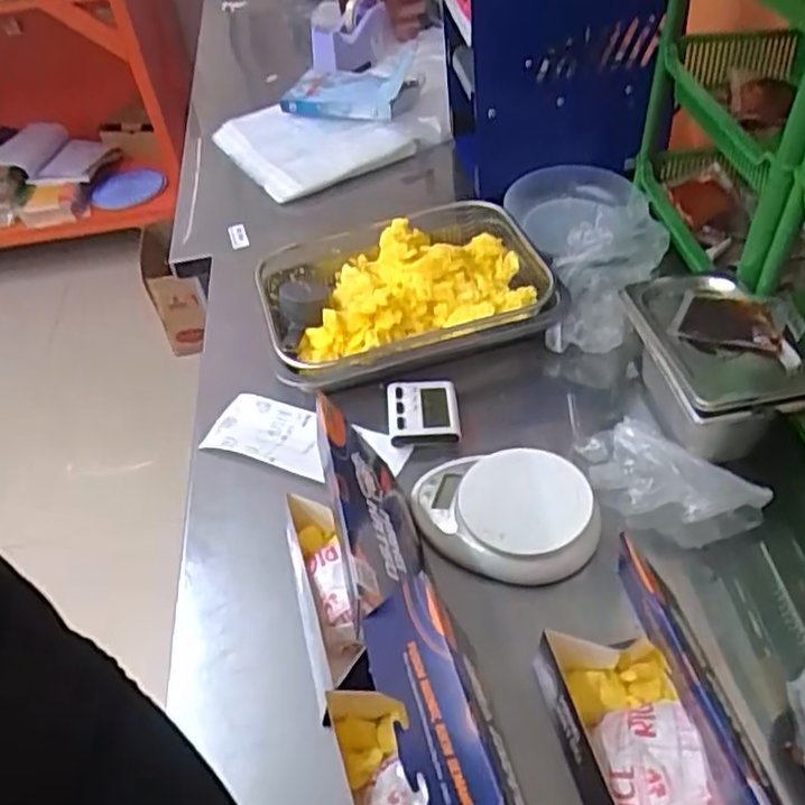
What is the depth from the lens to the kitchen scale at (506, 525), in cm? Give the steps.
Edge pixels: (413, 514), (600, 514)
Actual size across the line of sight: about 15.8 cm
Size in pixels = 600 - 413 = 187 px
Focal length: about 760 px
Depth = focal length * actual size / size in pixels = 760 * 15.8 / 187 = 64.2 cm
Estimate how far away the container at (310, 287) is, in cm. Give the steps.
Edge pixels: (267, 332), (546, 261)
Actual size across the line of sight: about 31.1 cm
Size in pixels = sqrt((546 - 267)^2 + (332 - 261)^2) = 288 px
Depth = focal length * actual size / size in pixels = 760 * 31.1 / 288 = 82.1 cm
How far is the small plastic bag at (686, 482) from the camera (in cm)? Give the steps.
Edge pixels: (586, 440), (753, 528)
Actual size across the line of sight: about 16.3 cm
Size in pixels = sqrt((753 - 586)^2 + (528 - 440)^2) = 189 px
Depth = focal length * actual size / size in pixels = 760 * 16.3 / 189 = 65.5 cm
